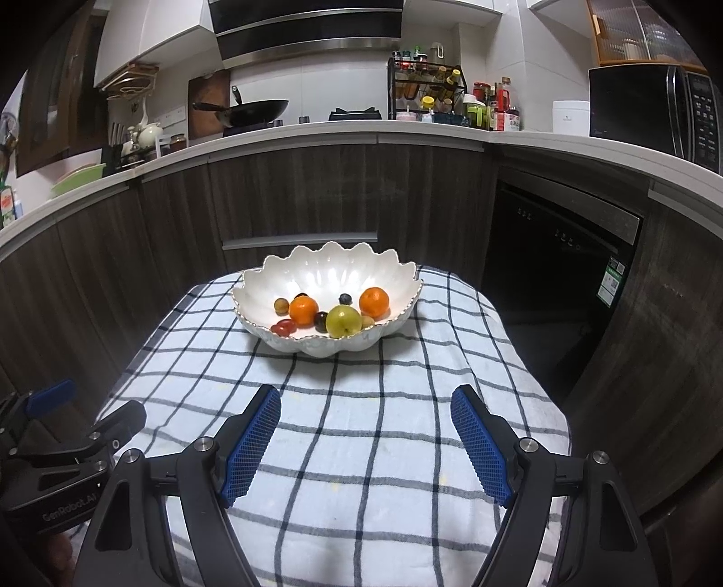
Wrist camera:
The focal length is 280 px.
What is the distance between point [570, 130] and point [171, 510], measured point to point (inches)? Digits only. 48.2
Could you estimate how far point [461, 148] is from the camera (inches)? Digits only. 29.5
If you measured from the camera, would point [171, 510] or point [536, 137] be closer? point [171, 510]
